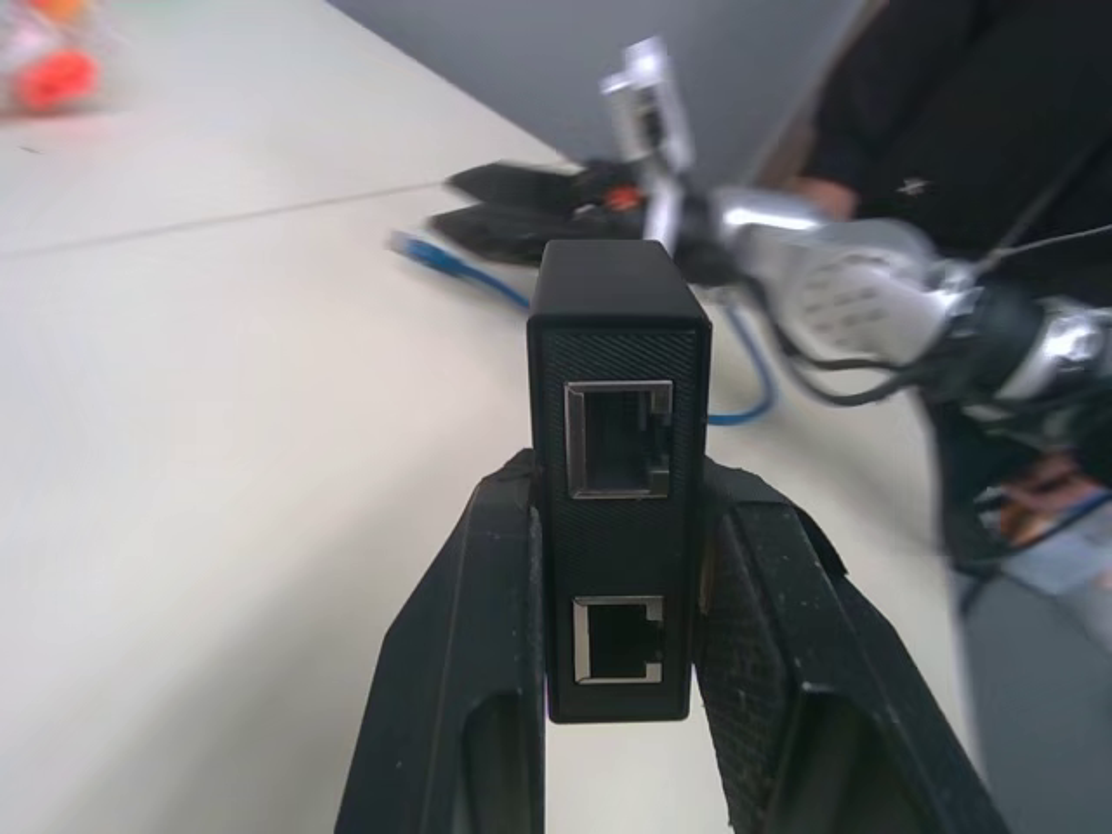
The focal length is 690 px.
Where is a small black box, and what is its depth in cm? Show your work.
Location: (619, 330)
Opposite edges: (539, 482), (701, 482)
Apparent span = 701 - 539 = 162 px
Real span ≈ 1.9 cm
Depth = focal length · real span / apparent span = 690 · 1.9 / 162 = 8.1 cm
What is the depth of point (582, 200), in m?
0.32
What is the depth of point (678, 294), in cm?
8.5
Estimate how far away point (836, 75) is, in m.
0.80
